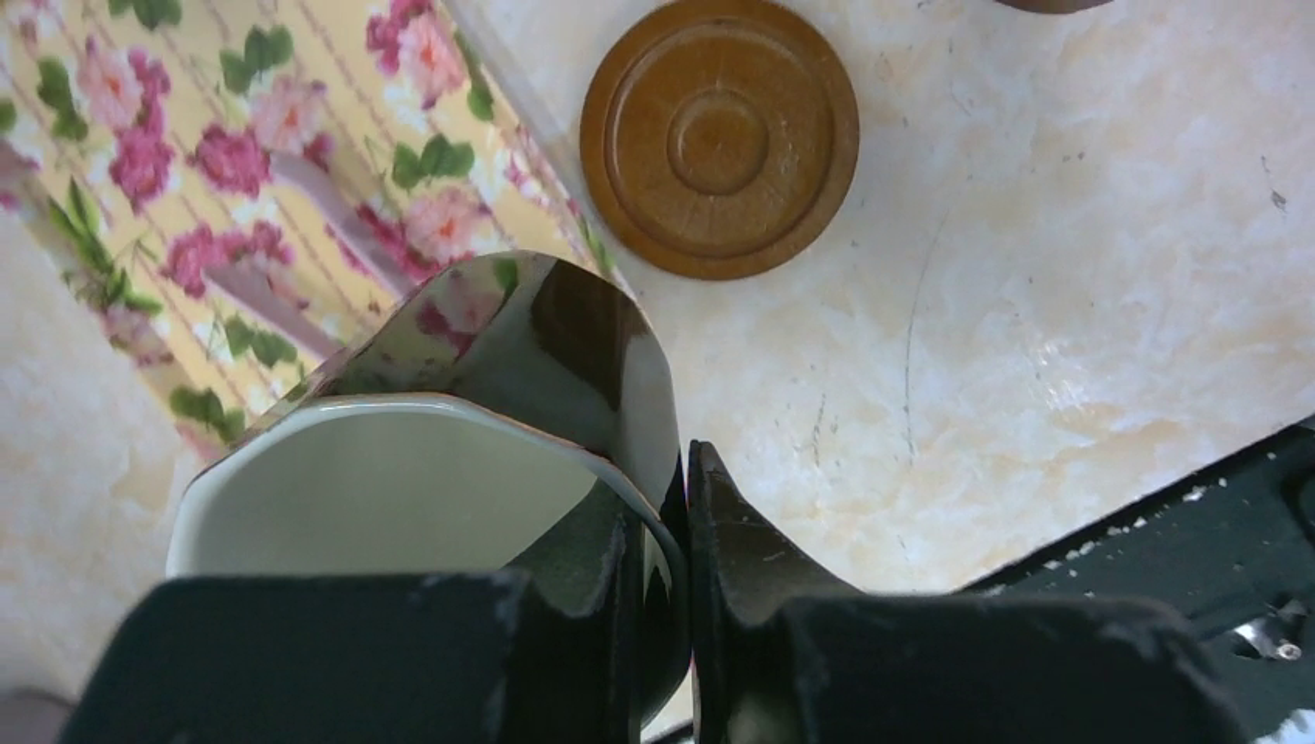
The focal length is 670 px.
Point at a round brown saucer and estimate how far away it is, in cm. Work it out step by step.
Pixel: (718, 124)
Edges: (582, 139), (858, 139)
Apparent size = 858 - 582 = 276 px
Physical size ≈ 10.8 cm
Distance from the camera = focal length × physical size / apparent size = 670 × 10.8 / 276 = 26.2 cm
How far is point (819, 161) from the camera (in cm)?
26.2
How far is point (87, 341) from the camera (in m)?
0.32
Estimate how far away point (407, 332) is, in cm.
12.9
